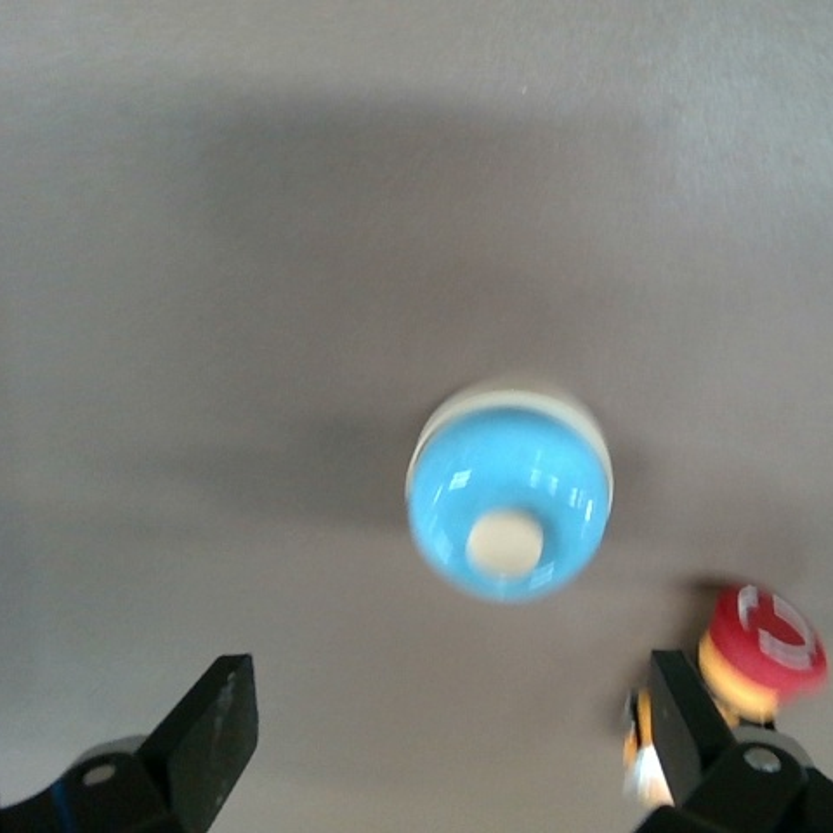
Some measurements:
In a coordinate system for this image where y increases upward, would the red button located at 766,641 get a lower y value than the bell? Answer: Yes.
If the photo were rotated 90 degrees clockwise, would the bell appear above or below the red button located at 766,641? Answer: Above.
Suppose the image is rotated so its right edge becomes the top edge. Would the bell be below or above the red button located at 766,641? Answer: Below.
